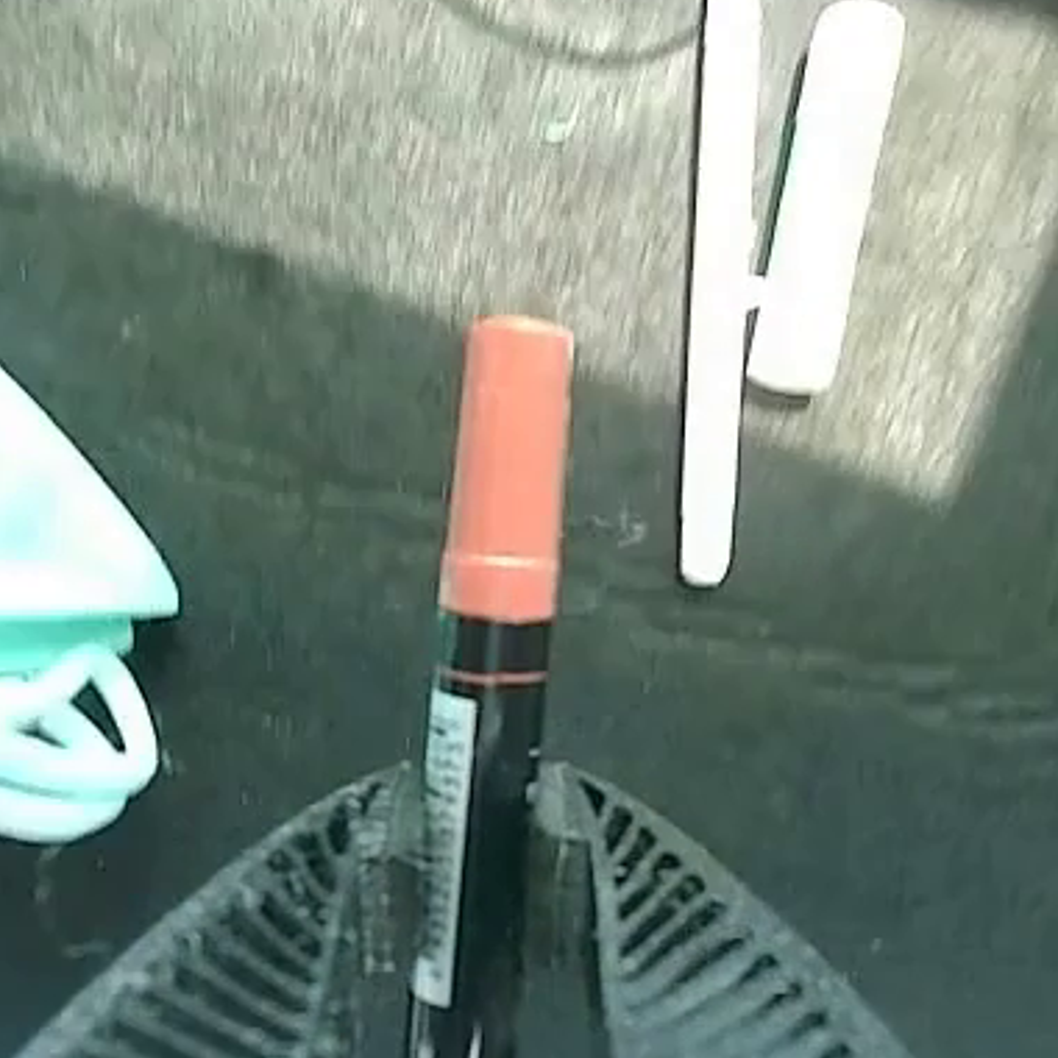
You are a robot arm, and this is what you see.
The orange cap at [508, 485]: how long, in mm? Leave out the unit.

33

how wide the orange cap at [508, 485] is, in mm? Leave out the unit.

12

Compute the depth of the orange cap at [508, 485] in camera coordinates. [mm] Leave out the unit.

136

